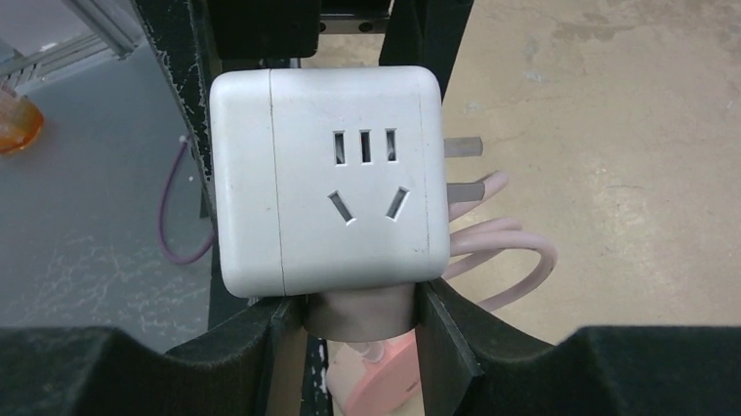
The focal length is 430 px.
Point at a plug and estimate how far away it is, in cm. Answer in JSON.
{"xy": [329, 166], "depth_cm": 10.2}
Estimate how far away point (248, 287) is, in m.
0.101
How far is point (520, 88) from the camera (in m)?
0.423
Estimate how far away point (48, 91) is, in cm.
71.6
